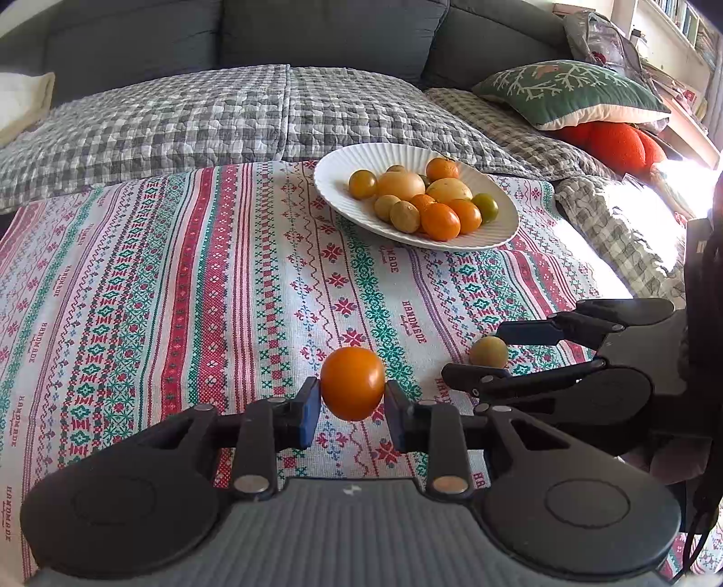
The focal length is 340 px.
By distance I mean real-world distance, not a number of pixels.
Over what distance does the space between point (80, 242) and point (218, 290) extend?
0.194 m

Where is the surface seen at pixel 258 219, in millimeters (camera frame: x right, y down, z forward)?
(-88, -85, 303)

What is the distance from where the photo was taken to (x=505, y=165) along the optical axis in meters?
0.416

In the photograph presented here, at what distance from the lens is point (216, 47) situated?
0.639 m

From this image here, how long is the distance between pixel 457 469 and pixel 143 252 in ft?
0.995

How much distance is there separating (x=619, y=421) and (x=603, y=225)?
1.327 ft

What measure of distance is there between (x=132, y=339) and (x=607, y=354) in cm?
29.8

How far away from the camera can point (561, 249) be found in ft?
1.136

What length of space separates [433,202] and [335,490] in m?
0.281

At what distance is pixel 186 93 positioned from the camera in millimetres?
427

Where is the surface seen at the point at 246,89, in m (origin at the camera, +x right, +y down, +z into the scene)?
(-0.164, -0.343, 0.426)

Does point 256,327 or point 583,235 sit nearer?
point 256,327

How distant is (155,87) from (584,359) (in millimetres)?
881

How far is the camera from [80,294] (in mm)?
221

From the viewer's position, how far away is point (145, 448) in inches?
2.56

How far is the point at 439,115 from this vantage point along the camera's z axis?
475 mm

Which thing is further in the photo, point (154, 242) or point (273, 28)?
point (273, 28)

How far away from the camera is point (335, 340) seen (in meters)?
0.230

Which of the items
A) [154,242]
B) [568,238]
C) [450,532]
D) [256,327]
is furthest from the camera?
[568,238]

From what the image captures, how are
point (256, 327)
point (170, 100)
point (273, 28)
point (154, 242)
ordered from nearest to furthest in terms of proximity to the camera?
point (256, 327)
point (154, 242)
point (170, 100)
point (273, 28)

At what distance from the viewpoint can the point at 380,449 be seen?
182 mm

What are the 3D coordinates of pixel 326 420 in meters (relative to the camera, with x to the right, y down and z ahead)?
(-0.014, 0.064, 0.187)
